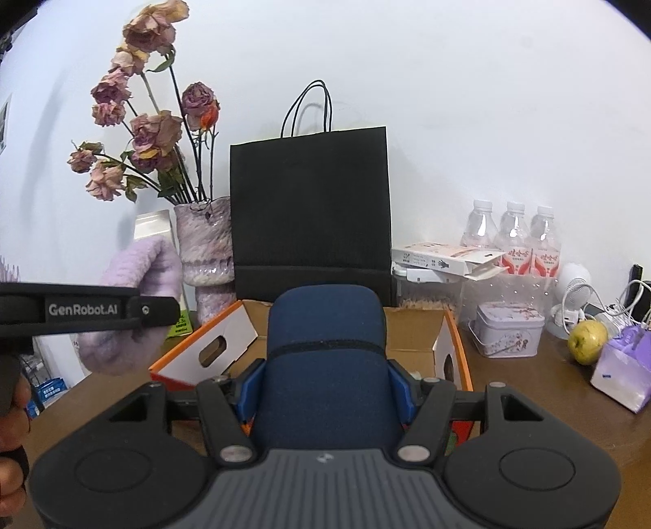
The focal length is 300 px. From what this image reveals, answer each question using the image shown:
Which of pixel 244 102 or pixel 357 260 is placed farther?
pixel 244 102

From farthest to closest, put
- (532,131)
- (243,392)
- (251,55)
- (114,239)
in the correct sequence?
(114,239) > (251,55) > (532,131) > (243,392)

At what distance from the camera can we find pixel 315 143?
39.4 centimetres

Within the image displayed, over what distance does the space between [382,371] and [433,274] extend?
32.0cm

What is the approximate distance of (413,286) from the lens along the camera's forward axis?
0.437 meters

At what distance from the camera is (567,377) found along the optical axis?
12.52 inches

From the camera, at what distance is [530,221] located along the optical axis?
17.11 inches

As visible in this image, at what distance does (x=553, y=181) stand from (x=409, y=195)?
0.925 feet

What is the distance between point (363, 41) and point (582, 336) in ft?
2.004

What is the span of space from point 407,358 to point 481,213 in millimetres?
267

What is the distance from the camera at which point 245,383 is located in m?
0.106

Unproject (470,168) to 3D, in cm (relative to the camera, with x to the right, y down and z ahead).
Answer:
(24.8, -21.5, 44.5)

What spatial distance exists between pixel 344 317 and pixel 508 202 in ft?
1.450

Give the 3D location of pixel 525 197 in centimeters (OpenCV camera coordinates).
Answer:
(35.2, -17.0, 43.2)

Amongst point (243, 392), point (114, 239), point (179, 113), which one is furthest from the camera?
point (114, 239)

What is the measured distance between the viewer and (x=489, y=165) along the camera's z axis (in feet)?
1.421

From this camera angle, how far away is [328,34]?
0.409 metres

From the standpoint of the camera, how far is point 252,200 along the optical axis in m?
0.446

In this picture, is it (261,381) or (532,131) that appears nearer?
(261,381)

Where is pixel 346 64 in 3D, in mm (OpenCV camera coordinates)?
(35, -412, 428)

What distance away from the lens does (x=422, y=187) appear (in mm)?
479

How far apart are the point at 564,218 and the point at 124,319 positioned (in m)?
0.634

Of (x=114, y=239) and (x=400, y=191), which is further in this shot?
(x=114, y=239)
